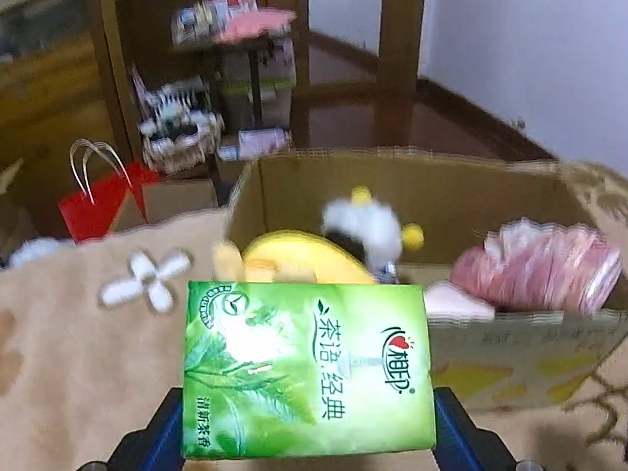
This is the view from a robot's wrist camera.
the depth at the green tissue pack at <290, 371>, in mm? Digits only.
100
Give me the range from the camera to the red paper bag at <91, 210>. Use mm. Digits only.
690
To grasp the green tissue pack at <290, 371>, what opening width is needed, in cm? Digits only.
4.7
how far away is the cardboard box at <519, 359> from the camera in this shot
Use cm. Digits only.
18.3
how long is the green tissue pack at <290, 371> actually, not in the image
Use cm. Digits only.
6.8
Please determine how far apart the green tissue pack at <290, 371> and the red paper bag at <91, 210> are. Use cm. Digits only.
76.3
